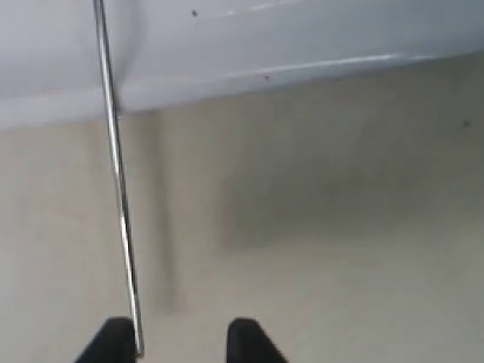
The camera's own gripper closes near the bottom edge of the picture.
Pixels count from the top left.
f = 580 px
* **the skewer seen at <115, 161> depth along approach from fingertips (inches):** 1.8
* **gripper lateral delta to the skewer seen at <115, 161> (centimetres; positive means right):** -1.8
